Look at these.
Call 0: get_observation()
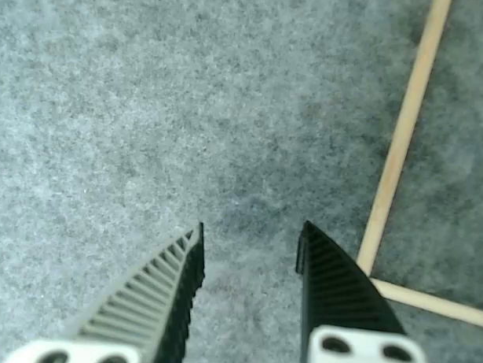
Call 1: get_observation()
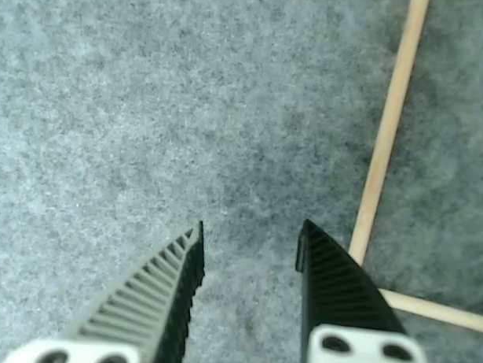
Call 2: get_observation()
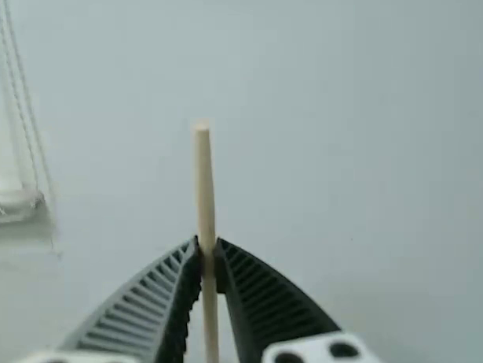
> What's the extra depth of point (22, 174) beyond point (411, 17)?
5.4 cm.
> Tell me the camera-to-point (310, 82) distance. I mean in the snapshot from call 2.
32.4 cm.
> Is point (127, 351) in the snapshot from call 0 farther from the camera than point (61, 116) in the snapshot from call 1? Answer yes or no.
No.
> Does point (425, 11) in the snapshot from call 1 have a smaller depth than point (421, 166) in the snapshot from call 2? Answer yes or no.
Yes.
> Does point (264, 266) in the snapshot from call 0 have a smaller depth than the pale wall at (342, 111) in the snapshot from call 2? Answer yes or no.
Yes.
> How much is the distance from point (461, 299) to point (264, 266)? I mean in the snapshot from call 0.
6.7 cm.
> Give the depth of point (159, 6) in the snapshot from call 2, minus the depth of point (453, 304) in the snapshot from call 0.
17.7 cm.
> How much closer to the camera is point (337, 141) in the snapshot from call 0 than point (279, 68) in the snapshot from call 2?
20.1 cm.
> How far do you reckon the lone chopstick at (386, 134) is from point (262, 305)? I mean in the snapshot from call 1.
7.2 cm.
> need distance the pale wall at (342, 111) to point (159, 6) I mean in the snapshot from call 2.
18.6 cm.
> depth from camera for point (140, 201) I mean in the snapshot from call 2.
36.5 cm.
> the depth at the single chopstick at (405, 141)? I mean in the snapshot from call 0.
11.3 cm.
